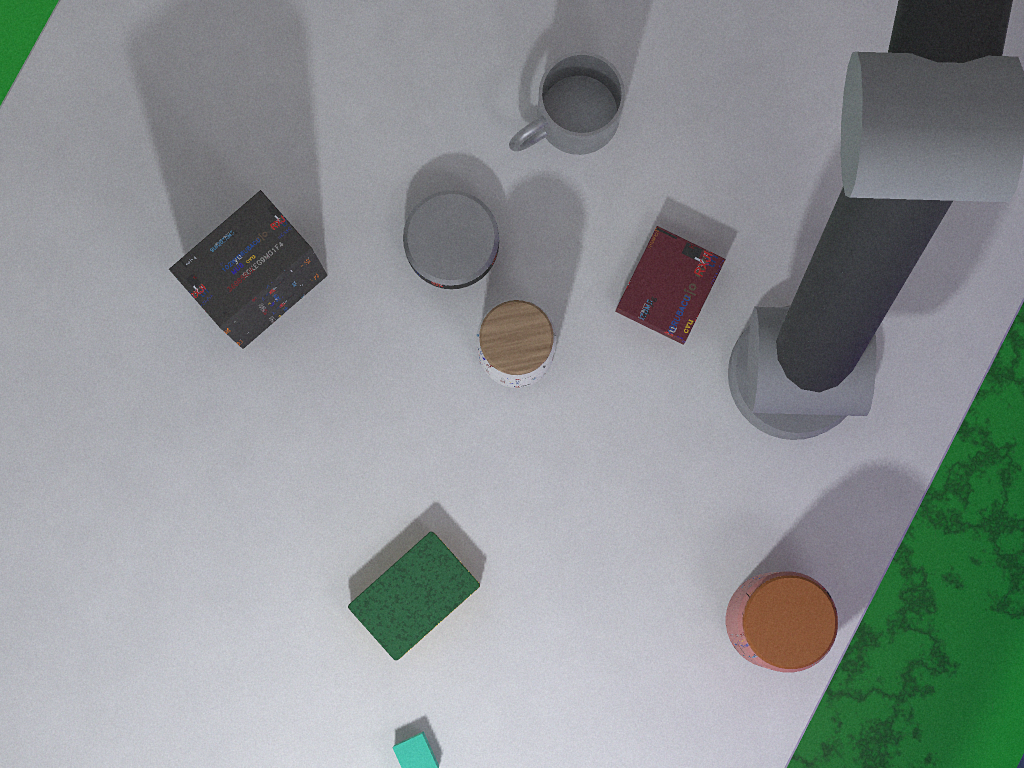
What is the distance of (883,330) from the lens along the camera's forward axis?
2.036m

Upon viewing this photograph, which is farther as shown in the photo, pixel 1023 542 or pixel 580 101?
pixel 1023 542

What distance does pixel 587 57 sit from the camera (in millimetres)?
1982

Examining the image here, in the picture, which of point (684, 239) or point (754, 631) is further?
point (684, 239)

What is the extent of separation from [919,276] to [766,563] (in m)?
0.292

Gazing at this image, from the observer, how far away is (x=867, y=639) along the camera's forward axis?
2.768m

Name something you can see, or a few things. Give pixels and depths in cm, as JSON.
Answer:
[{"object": "mug", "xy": [576, 105], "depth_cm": 205.1}, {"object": "jar", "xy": [782, 621], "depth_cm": 188.0}]

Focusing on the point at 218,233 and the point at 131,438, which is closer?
the point at 218,233

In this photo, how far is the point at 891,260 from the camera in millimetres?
1530

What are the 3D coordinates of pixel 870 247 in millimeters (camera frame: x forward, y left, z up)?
(1515, -239, 91)

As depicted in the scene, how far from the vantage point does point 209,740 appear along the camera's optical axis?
6.569ft

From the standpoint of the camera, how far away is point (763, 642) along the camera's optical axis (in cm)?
187.9

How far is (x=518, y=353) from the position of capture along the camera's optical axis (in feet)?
6.321

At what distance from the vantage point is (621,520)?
2.020 meters

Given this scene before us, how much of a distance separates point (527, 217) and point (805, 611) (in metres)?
0.440

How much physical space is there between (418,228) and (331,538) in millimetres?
285

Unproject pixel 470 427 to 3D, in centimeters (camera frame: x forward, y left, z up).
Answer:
(202.8, 3.7, -3.9)

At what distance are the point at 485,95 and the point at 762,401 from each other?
39.7cm
